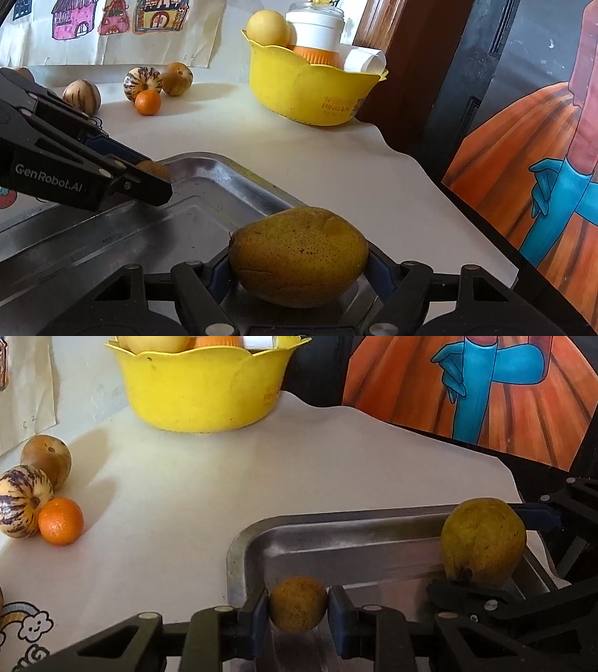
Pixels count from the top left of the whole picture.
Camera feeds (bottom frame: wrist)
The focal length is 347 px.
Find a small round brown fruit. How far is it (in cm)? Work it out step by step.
Location: (298, 605)
Opposite edges: (297, 576), (297, 632)
Size in pixels = 632 − 576 = 56 px
True size ≈ 2.3 cm
Depth = focal length × true size / size in pixels = 347 × 2.3 / 56 = 14.3 cm
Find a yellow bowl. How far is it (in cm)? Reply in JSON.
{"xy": [206, 388], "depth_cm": 28.4}
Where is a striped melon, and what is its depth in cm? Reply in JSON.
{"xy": [18, 502], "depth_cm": 17.1}
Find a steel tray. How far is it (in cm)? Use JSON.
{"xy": [332, 529], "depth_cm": 22.5}
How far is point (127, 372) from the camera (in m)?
0.285
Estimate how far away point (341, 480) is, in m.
0.302
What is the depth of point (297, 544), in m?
0.220
